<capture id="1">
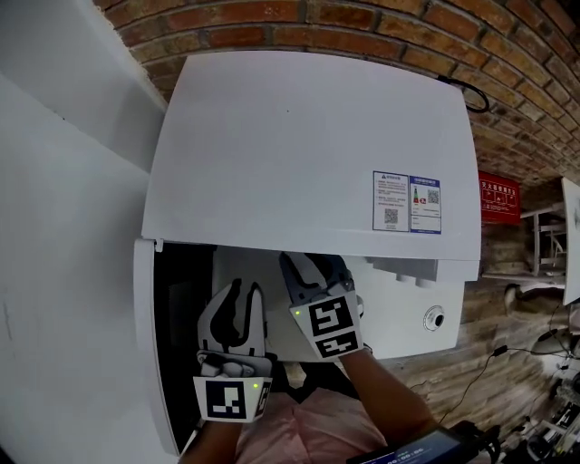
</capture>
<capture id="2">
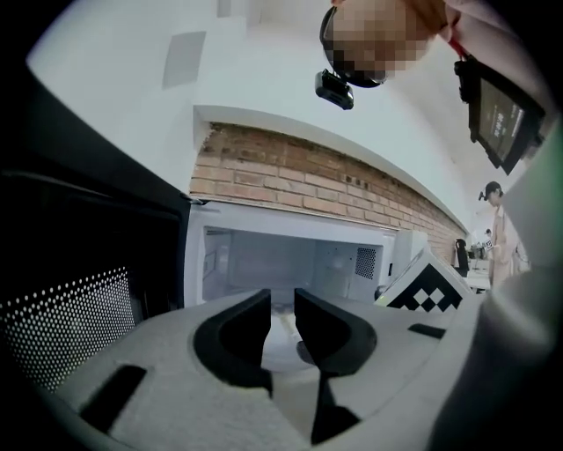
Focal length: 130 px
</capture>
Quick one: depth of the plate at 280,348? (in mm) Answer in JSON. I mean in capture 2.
{"value_mm": 163}

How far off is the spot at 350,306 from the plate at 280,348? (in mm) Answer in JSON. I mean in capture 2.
{"value_mm": 176}

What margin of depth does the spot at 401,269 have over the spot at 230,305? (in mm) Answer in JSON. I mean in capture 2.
{"value_mm": 105}

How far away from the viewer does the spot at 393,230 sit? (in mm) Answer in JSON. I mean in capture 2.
{"value_mm": 200}

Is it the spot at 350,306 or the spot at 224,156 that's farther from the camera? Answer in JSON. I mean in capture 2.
{"value": "spot at 224,156"}

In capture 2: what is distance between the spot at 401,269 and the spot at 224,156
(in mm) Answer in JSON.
{"value_mm": 659}

